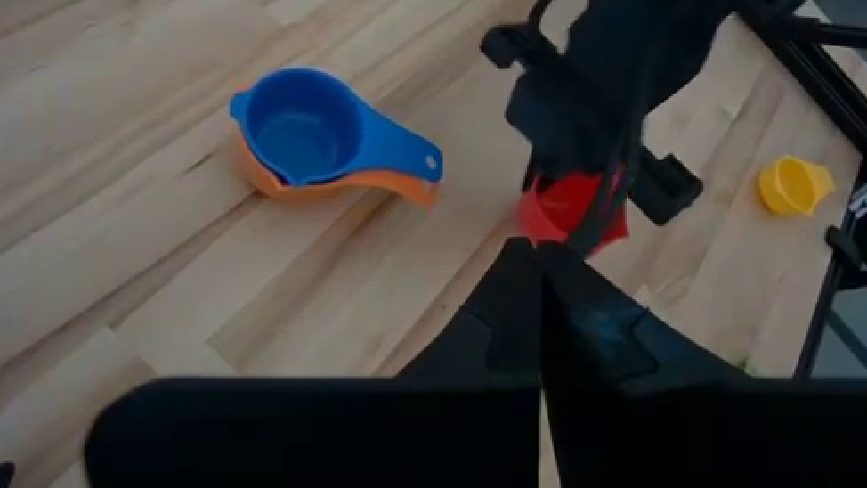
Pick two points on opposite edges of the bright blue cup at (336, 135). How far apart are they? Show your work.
Actual size ≈ 6.5 cm
Edges: (334, 77), (338, 177)
Size in pixels = √((338 − 334)² + (177 − 77)²) = 100 px
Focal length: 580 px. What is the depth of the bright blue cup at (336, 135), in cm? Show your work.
Distance = focal length × actual size / size in pixels = 580 × 6.5 / 100 = 37.7 cm
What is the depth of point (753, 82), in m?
0.731
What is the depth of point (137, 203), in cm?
36.4
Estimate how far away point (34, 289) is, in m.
0.325
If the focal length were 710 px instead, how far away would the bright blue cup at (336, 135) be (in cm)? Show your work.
Distance = focal length × actual size / size in pixels = 710 × 6.5 / 100 = 46.1 cm
